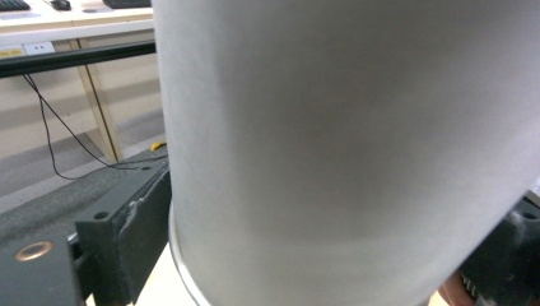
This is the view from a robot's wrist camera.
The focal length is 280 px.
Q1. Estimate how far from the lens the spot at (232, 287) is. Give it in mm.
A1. 68

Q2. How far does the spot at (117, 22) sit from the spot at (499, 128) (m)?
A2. 1.421

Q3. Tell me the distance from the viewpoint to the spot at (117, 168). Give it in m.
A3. 1.454

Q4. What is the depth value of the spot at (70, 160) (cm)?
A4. 136.8

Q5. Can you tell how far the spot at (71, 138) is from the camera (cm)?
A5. 132.7

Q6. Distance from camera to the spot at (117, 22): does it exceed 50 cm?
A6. Yes

